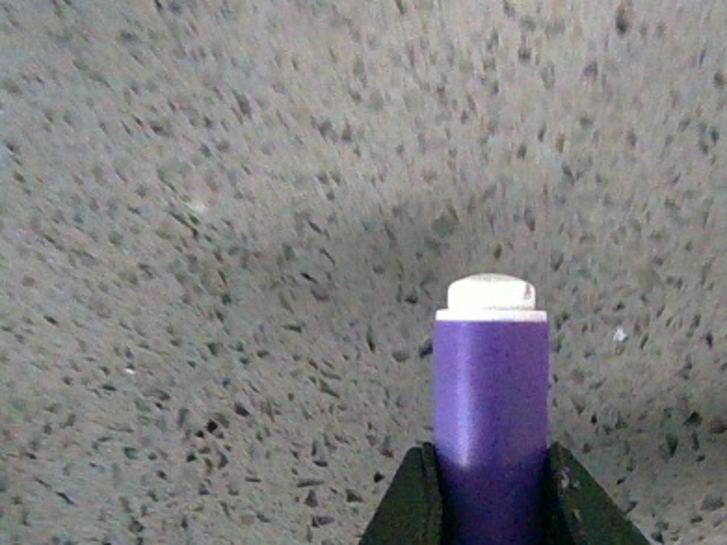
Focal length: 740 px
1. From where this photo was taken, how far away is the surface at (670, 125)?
0.117 metres
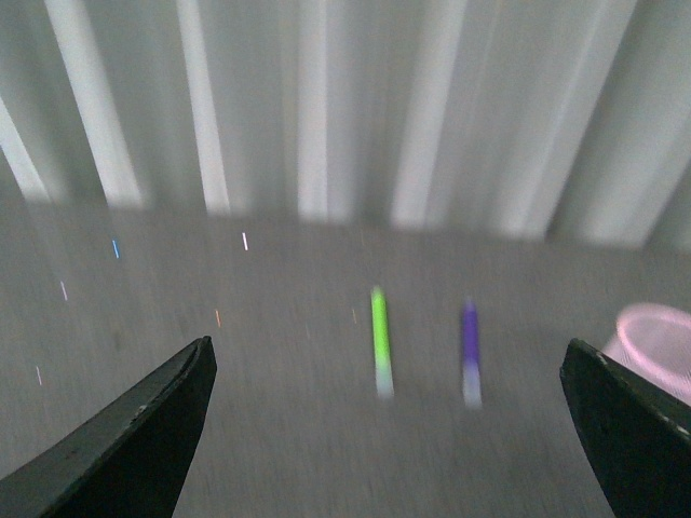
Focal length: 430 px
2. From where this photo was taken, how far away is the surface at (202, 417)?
0.094 metres
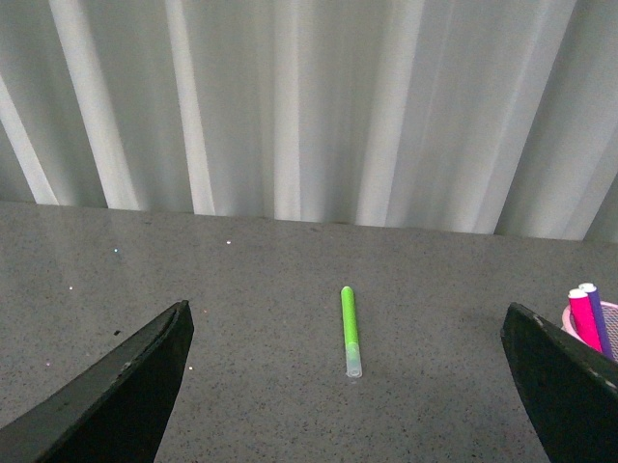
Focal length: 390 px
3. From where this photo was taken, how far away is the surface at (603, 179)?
0.606 metres
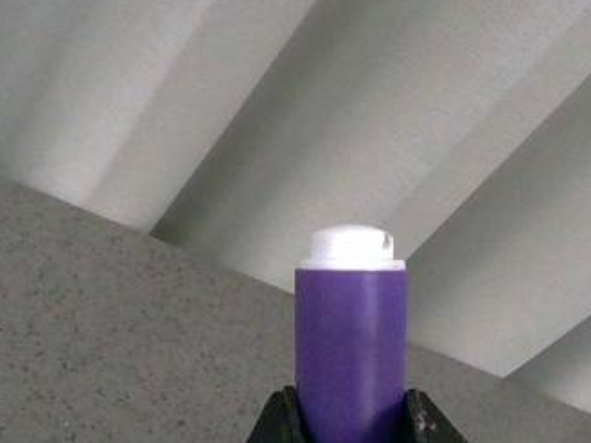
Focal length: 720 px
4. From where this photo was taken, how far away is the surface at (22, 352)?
0.290 metres
